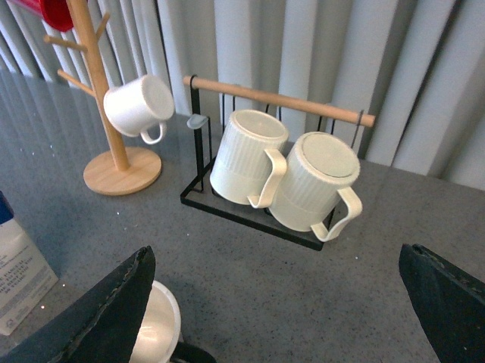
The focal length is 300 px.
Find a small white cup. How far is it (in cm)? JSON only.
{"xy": [323, 166], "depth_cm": 31.5}
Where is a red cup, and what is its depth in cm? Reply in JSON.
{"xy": [51, 11], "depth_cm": 37.5}
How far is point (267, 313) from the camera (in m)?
0.34
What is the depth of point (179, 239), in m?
0.42
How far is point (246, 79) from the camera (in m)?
0.58
